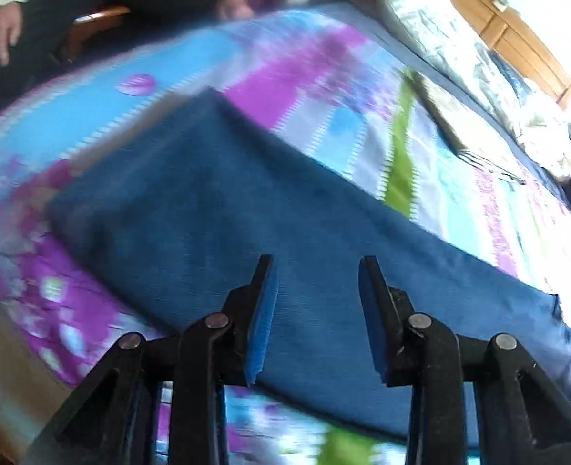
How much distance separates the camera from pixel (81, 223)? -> approx. 6 inches
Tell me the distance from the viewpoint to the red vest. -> not in view
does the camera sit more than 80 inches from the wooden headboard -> no
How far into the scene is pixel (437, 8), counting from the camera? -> approx. 31 inches
